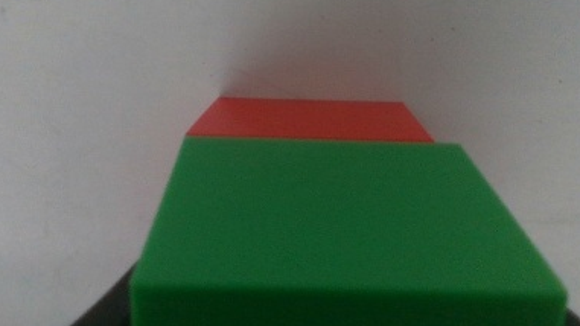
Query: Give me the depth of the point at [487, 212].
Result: 0.12 m
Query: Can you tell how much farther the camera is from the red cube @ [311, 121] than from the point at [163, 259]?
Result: 0.06 m
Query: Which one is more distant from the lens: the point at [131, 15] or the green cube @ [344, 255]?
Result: the point at [131, 15]
